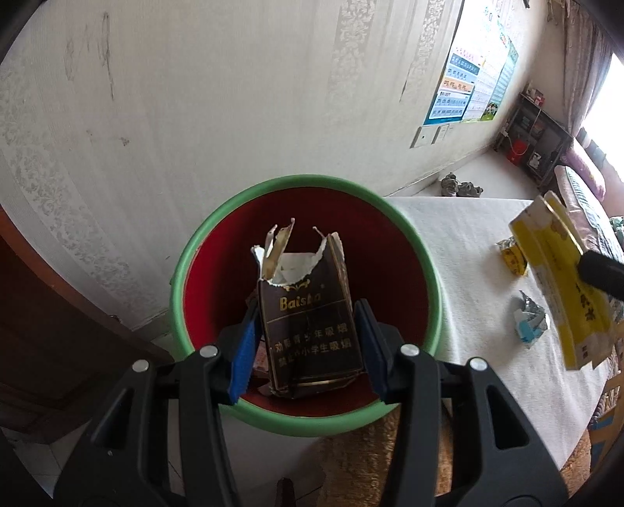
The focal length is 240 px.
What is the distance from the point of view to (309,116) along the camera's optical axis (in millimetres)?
385

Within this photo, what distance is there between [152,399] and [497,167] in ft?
7.691

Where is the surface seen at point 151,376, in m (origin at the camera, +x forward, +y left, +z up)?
(0.060, 0.054, -0.045)

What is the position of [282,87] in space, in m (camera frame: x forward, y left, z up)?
(0.309, 0.041, 0.243)

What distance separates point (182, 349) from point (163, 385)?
3.62 inches

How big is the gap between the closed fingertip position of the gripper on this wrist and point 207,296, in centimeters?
15.1

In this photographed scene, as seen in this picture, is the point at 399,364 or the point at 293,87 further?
the point at 293,87

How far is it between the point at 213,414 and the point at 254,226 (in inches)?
9.25

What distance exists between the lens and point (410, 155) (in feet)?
2.476

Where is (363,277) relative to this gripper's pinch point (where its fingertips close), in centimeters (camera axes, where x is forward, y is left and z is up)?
(16.9, -6.9, -0.5)

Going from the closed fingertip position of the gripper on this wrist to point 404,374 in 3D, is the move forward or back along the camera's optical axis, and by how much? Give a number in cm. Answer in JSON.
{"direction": "back", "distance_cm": 6.1}

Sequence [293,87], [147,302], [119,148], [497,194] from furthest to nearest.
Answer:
[497,194] > [147,302] > [293,87] > [119,148]

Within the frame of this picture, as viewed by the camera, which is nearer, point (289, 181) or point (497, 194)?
point (289, 181)

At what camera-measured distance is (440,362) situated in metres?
0.072

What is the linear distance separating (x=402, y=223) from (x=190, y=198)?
32.2cm

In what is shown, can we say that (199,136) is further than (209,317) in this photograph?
Yes

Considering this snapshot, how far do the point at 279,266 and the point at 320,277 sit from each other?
22 mm

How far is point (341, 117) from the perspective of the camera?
43.3cm

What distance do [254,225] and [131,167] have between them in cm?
19.7

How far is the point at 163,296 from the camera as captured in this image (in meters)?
0.474

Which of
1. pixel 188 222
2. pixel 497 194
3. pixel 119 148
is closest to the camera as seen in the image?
pixel 119 148

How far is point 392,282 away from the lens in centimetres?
25.5

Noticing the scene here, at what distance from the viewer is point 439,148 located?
876mm

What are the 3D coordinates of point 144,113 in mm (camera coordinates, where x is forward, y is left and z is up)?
(208, 203, 163)

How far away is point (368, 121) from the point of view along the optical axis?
0.492m

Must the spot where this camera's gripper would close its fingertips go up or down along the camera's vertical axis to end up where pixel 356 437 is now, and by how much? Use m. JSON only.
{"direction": "down", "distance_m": 0.131}

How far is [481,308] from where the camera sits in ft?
0.725
